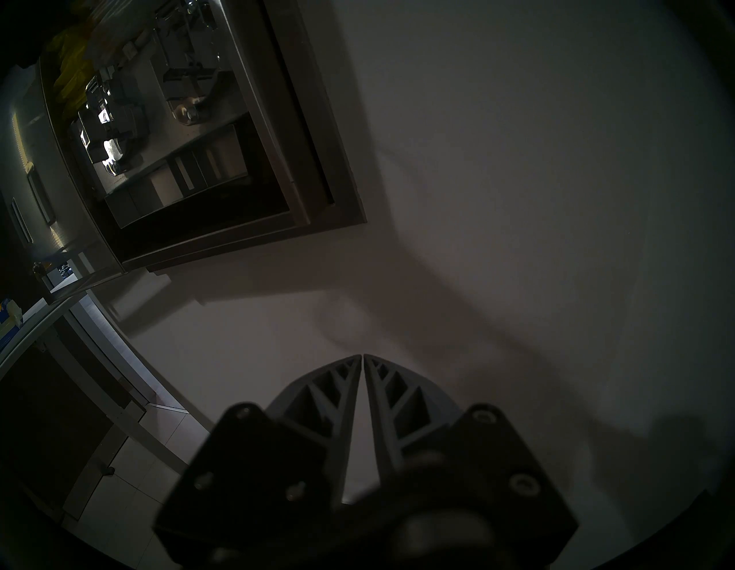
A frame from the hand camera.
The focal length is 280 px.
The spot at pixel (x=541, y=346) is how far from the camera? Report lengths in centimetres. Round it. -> 28cm
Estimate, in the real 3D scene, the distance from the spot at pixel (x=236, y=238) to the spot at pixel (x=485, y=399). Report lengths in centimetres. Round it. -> 35cm
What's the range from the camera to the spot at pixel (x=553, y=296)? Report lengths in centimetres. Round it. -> 25cm
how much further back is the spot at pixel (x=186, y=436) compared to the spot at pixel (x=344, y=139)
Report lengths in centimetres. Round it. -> 116cm
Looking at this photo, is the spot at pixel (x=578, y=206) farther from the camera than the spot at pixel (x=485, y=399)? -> No
